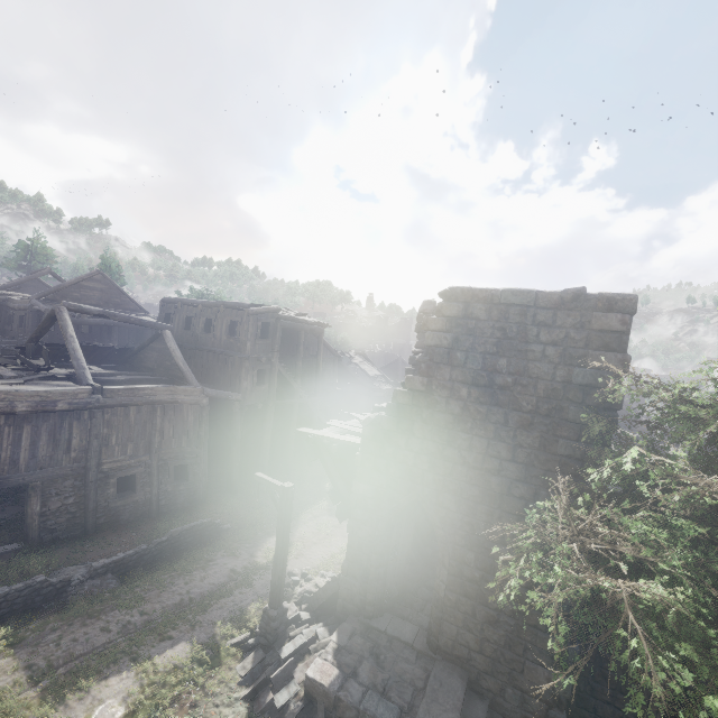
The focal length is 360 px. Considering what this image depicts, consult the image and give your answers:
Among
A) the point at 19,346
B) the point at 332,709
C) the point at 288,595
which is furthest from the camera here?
the point at 19,346

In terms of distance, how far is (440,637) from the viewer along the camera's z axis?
9492 mm

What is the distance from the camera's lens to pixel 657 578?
344cm

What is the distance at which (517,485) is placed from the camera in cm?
866

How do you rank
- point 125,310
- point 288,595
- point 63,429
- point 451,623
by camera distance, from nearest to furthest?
point 451,623 → point 288,595 → point 63,429 → point 125,310

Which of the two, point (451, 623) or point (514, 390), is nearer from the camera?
point (514, 390)

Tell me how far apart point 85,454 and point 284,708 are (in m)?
11.4

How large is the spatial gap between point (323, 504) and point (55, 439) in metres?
12.8

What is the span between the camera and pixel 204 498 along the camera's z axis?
18578mm

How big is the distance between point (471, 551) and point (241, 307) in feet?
56.1

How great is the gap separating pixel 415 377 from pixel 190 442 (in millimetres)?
13098

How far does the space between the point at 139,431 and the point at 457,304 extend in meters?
14.4

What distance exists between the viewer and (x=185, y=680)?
8.87 metres

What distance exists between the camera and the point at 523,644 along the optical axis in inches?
339

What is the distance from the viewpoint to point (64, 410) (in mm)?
13297

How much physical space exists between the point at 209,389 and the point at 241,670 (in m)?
11.8

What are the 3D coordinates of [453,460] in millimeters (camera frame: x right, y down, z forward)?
(2465, 2640, 9336)

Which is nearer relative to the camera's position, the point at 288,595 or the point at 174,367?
the point at 288,595

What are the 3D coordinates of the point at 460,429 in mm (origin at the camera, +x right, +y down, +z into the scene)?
(2620, 1810, 9266)

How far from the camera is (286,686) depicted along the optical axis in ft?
29.0

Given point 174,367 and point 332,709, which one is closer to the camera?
point 332,709

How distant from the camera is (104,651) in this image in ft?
30.3

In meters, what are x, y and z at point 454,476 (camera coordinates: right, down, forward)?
(2.49, 3.05, 9.33)
